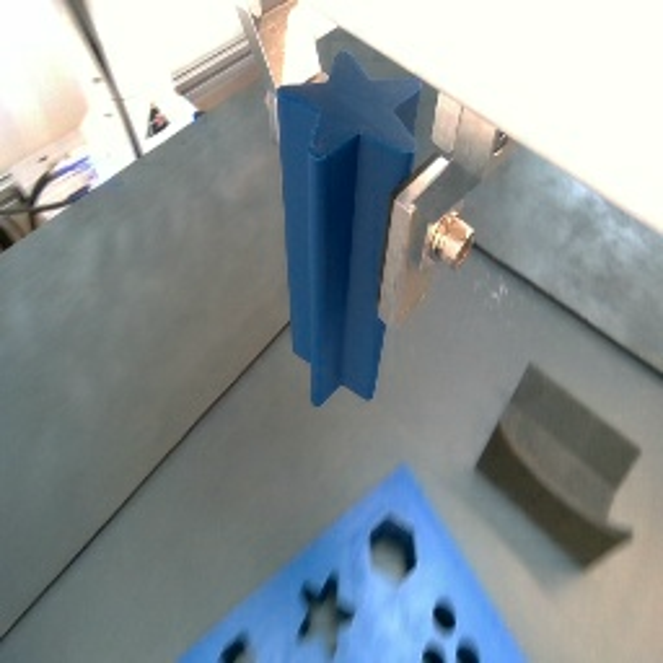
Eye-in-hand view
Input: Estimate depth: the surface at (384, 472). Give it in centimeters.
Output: About 43.1 centimeters.
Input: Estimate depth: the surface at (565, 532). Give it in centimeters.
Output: About 37.8 centimeters.
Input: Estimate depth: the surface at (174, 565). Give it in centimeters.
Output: About 38.8 centimeters.
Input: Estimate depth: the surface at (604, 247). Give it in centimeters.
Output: About 50.5 centimeters.
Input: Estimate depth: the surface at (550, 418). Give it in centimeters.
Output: About 44.1 centimeters.
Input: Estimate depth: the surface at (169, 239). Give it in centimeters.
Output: About 43.4 centimeters.
